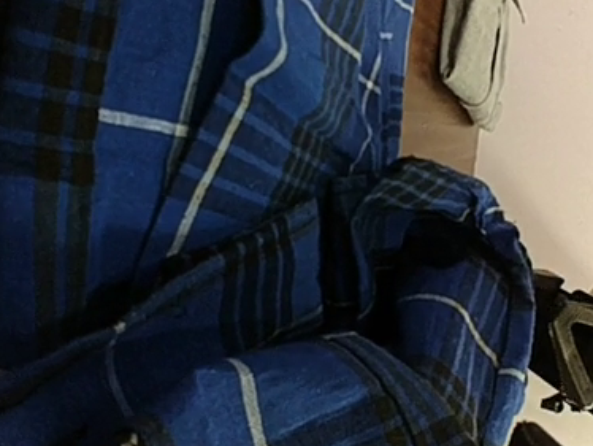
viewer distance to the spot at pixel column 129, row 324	12.6 centimeters
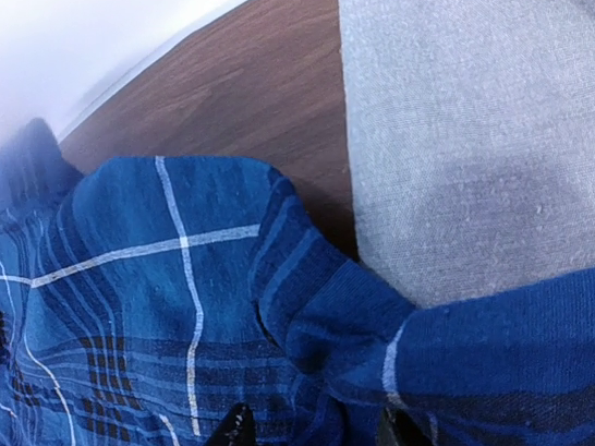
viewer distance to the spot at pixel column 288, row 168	12.7 centimeters
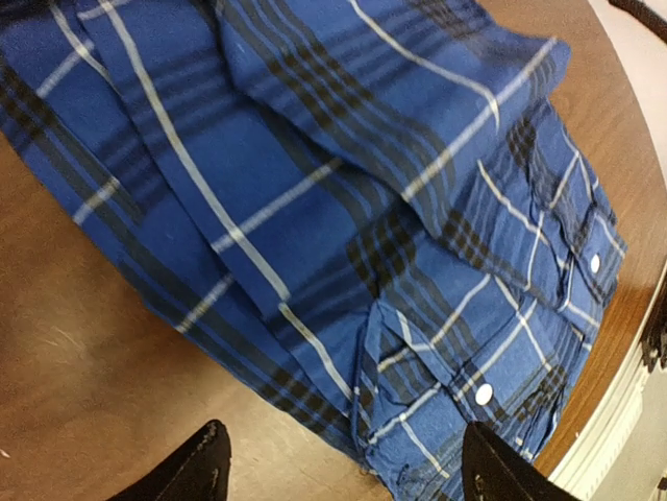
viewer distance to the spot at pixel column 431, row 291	17.5 centimeters
